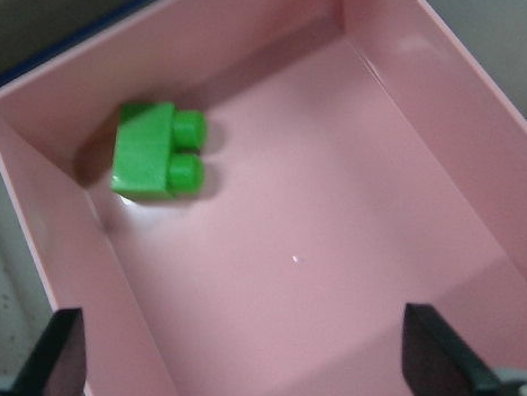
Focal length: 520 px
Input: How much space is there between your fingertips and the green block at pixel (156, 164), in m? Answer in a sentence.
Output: The gap from the gripper tips to the green block at pixel (156, 164) is around 0.193 m.
